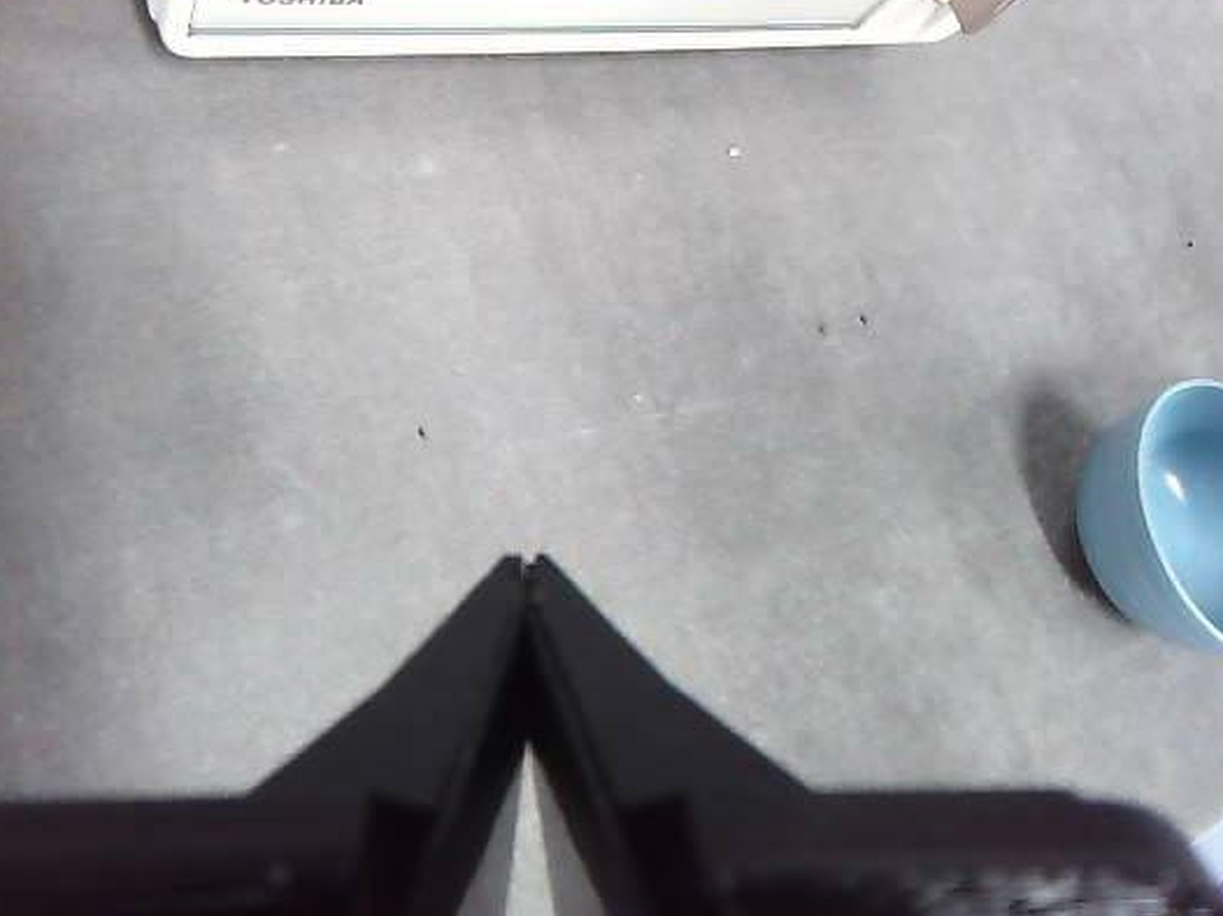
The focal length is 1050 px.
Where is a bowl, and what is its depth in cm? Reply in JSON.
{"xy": [1182, 517], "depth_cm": 49.1}
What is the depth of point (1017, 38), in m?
0.58
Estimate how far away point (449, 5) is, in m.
0.37
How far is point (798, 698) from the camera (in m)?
0.40
